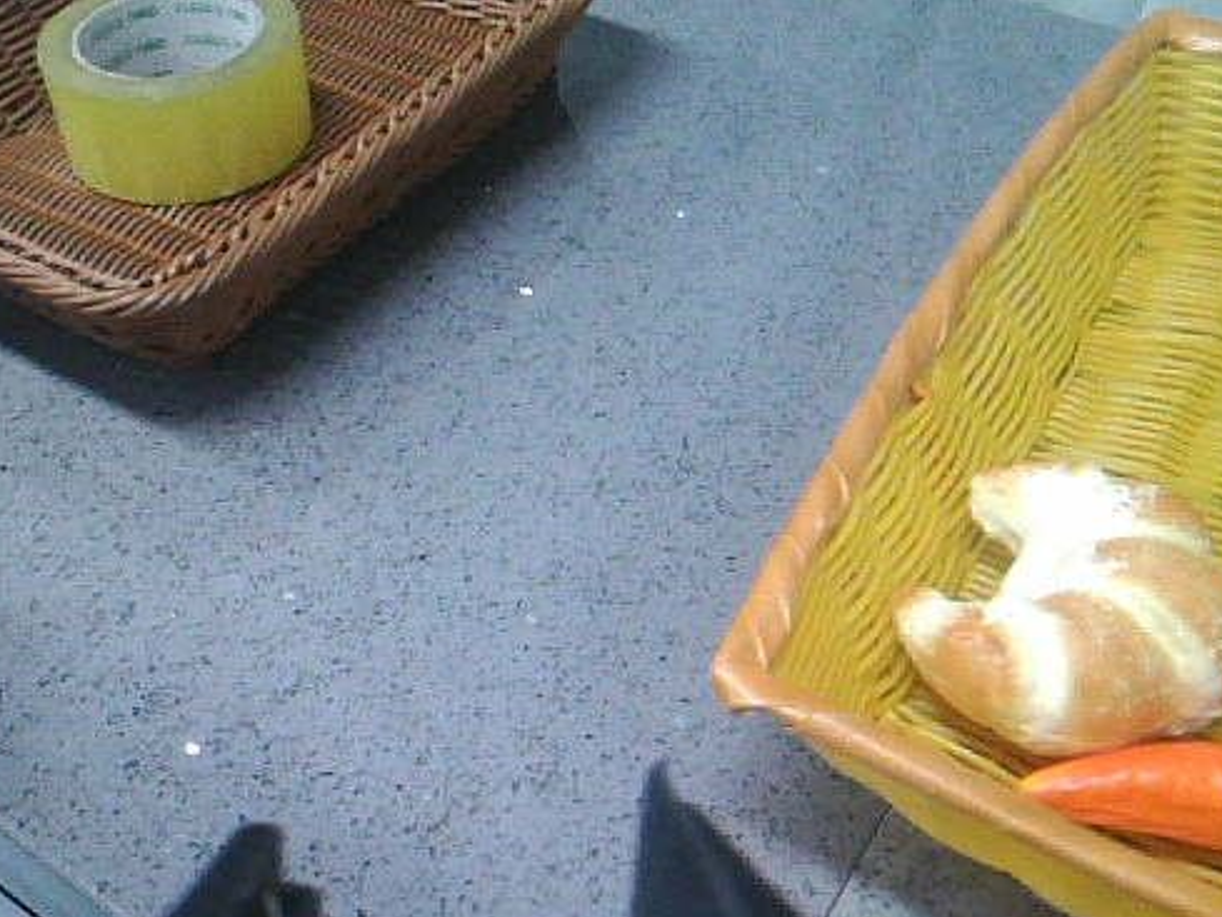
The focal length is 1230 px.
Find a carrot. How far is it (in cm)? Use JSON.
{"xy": [1183, 790], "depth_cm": 30.3}
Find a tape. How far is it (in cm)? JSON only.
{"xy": [178, 96], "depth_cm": 49.0}
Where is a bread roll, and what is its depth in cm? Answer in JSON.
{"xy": [1110, 640], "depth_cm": 31.1}
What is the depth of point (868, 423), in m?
0.352
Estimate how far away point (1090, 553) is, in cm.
33.2
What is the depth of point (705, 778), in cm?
35.6
